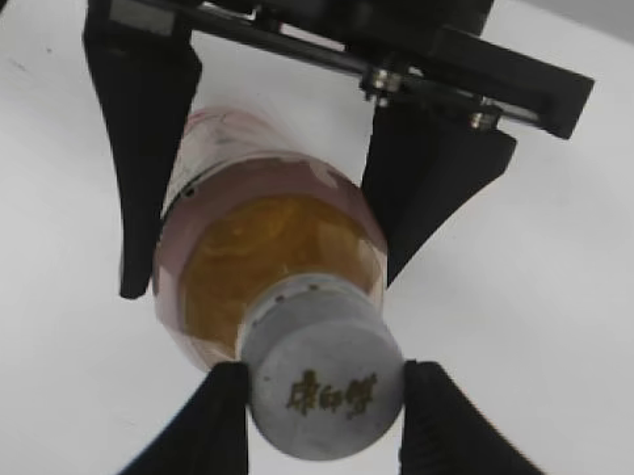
- the move from the white cap @ (320, 352) to the bottle @ (271, 257) in camera left/right, up/down, forward/back?
- Left: 0.011 metres, up: 0.017 metres and forward: 0.029 metres.
- Is the white cap @ (320, 352) less broad than 0.06 metres?
- Yes.
